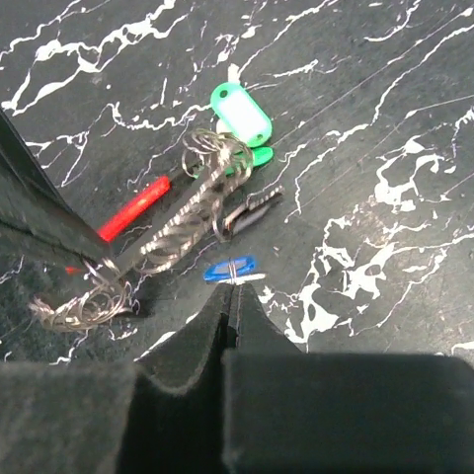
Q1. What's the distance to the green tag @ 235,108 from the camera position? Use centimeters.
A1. 25.2 cm

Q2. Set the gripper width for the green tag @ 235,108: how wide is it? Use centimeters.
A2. 2.0 cm

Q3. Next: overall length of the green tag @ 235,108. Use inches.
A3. 1.7 in

